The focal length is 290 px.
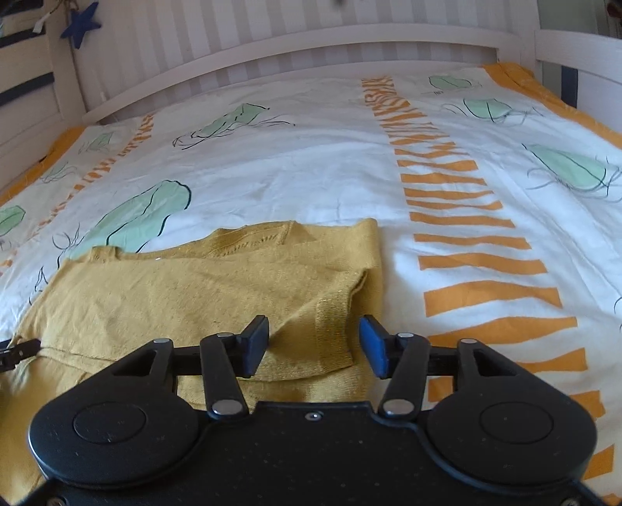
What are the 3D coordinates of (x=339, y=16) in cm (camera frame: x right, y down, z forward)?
(8.2, -79.9, 72.7)

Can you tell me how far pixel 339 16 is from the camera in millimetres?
726

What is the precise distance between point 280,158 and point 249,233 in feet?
0.584

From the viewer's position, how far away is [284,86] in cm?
81.6

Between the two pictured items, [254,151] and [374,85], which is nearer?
[254,151]

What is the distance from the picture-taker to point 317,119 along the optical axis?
1.753 ft

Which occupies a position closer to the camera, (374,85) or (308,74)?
(374,85)

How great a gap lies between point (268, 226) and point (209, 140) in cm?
45.6

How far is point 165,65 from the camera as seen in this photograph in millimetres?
862

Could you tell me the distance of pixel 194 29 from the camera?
772 mm

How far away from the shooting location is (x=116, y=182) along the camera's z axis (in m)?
0.550

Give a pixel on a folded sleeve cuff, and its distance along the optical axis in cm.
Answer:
[331,334], 15.2 cm

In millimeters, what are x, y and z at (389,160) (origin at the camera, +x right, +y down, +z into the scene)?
(88, -110, 319)

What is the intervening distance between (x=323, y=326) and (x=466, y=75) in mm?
891

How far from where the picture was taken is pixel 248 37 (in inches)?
31.46

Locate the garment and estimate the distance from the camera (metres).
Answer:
[194, 288], 0.205 metres

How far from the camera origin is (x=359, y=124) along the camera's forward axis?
0.464m

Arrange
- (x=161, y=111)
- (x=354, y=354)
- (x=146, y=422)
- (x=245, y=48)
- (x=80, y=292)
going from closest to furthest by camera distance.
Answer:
(x=146, y=422) < (x=354, y=354) < (x=80, y=292) < (x=245, y=48) < (x=161, y=111)

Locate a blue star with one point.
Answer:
(79, 23)

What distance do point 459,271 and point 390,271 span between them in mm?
46
